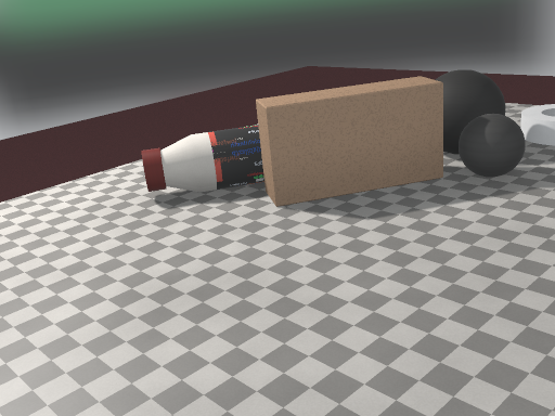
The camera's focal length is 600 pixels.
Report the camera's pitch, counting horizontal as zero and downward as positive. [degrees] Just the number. 21
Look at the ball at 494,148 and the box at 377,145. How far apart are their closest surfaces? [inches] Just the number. 0.4
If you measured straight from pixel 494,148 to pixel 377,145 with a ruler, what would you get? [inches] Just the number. 2.9
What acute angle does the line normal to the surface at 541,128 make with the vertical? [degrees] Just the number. 90
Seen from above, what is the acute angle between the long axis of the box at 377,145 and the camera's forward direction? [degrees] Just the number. 79
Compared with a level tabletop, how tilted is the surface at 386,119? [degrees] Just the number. 90
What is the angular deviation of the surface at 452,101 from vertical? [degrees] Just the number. 27
